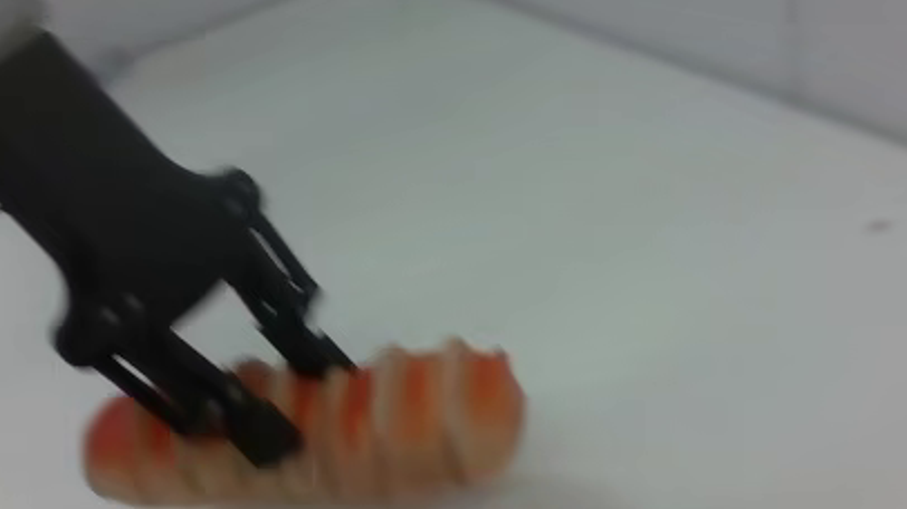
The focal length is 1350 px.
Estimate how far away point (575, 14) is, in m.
0.801
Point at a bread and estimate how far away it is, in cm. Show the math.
Location: (405, 414)
Endpoints: (82, 458), (522, 412)
Size in the image = √((522 - 82)² + (458 - 412)²) = 442 px
Actual size ≈ 14.7 cm
Distance = focal length × actual size / size in the image = 1350 × 14.7 / 442 = 44.9 cm
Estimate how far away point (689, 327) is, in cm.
51.8
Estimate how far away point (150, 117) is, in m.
0.845
